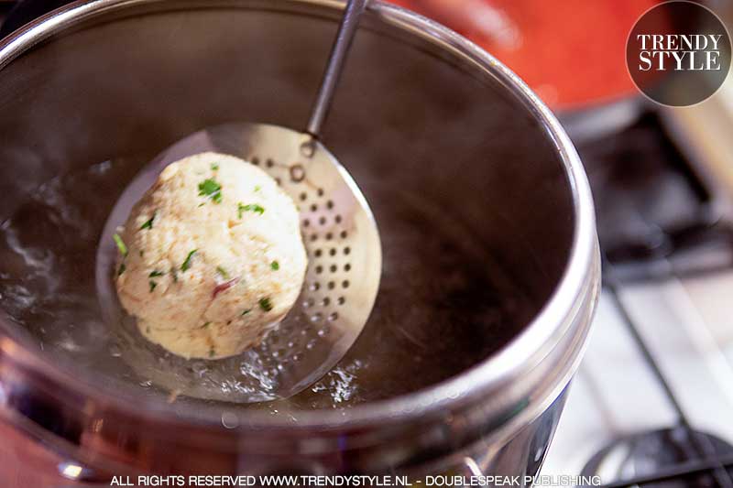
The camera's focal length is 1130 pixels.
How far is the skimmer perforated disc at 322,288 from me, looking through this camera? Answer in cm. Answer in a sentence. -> The camera sees the skimmer perforated disc at 322,288 at a depth of 43.8 cm.
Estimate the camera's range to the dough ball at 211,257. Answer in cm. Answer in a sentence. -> The depth of the dough ball at 211,257 is 38.7 cm.
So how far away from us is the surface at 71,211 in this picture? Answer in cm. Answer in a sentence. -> The z-distance from the camera to the surface at 71,211 is 44.8 cm.
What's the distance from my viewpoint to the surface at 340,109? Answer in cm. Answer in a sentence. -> The distance from the camera to the surface at 340,109 is 46.8 cm.
